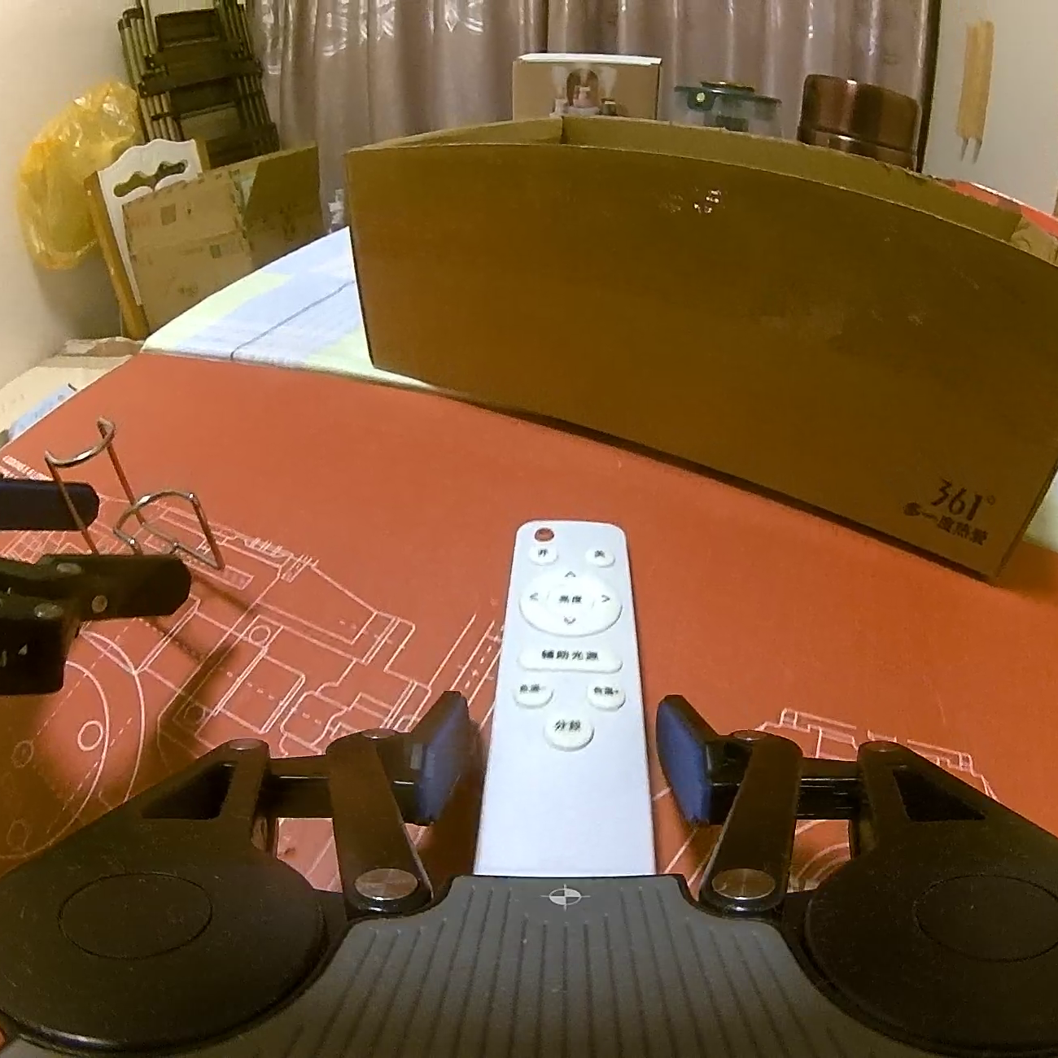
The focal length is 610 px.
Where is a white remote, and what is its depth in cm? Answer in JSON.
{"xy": [567, 788], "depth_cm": 12.4}
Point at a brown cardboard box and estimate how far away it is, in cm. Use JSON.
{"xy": [839, 332], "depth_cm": 18.3}
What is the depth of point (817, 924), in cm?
4.9
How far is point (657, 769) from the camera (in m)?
0.140
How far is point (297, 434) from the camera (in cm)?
27.9
